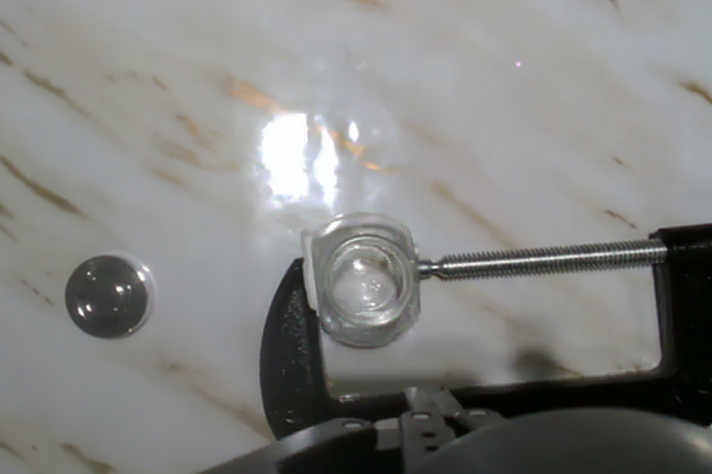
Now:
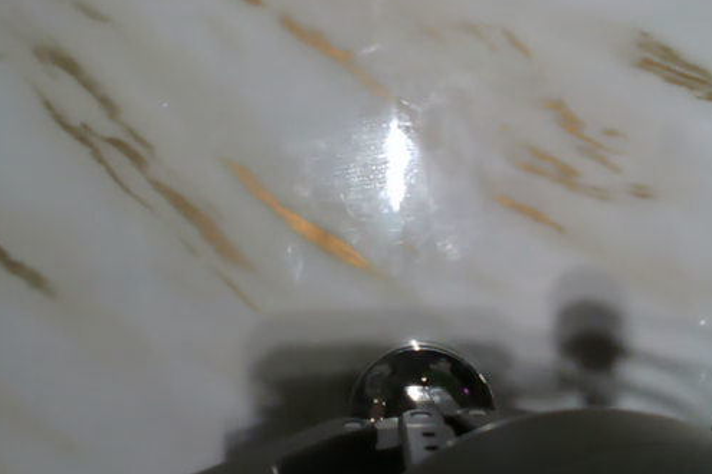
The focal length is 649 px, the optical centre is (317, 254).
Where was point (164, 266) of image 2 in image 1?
out of view
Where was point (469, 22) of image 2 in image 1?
[133, 71]
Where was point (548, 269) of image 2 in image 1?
[182, 211]
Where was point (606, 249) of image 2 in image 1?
[214, 198]
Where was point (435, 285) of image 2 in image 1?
[119, 222]
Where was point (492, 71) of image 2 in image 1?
[147, 99]
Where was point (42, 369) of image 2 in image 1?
out of view
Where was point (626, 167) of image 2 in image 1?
[224, 152]
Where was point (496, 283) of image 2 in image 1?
[154, 220]
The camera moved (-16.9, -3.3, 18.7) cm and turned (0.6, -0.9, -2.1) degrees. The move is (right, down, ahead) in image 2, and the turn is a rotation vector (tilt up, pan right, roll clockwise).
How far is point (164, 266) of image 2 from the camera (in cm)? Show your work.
Same point in image 1: out of view, so can't triangulate
Depth by eye ≈ 25.2 cm
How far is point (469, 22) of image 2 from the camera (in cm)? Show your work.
Same point in image 1: (133, 71)
Lens distortion: small
Without the rotation = (133, 71) rotated by (-0.6, 0.9, 2.1) degrees = (151, 73)
Disparity in x = 151 − 469 = -318 px
Pixels from centre = 151 − 317 = -166 px
Depth = (focal length × move right − pixels from centre × move ahead) ÷ disparity = (649 × (-16.9) − (-166) × 18.7) ÷ (-318) = (-10968.1 − (-3104.2)) ÷ (-318) = -7863.9 ÷ (-318) = 24.7 cm
